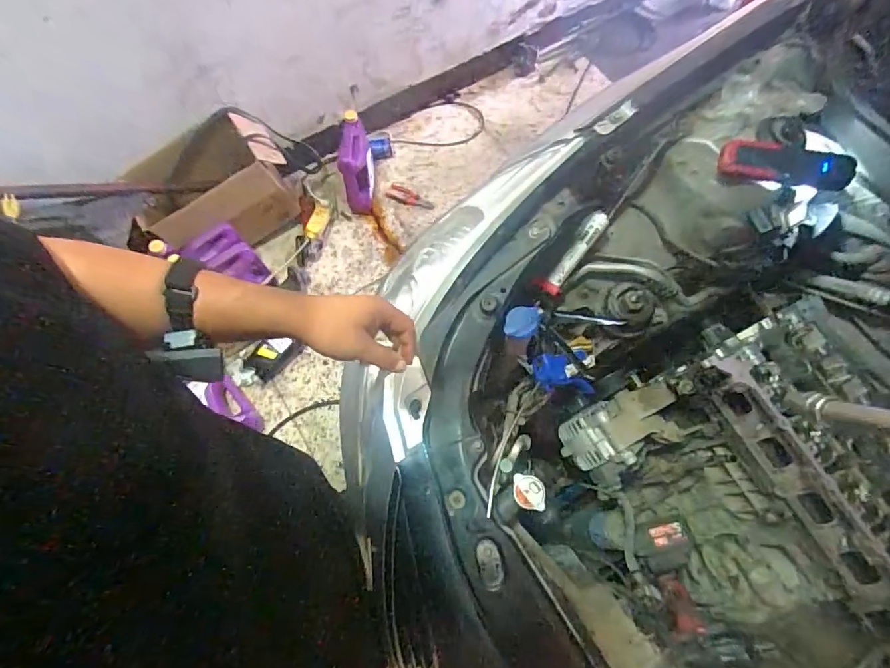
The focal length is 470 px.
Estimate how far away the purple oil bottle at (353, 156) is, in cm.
175.7
